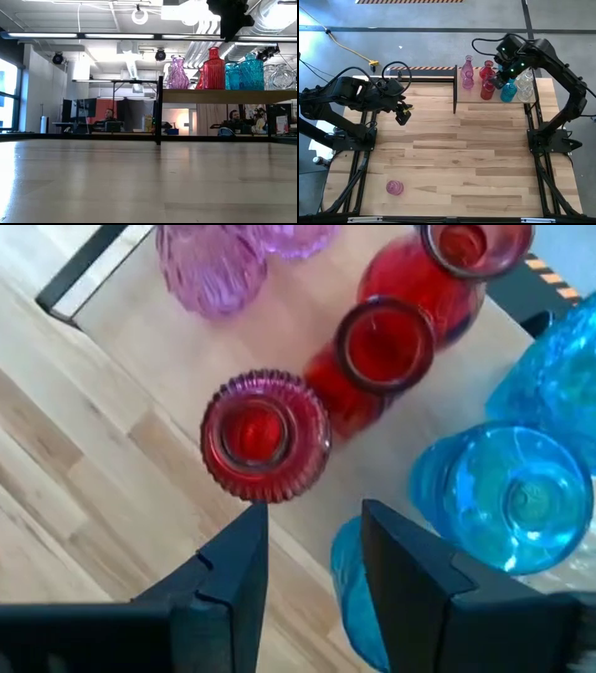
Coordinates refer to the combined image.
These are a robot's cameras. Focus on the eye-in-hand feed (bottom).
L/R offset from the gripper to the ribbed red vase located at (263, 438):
Left by 1.6 centimetres
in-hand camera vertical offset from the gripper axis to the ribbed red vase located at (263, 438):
Up by 1.0 centimetres
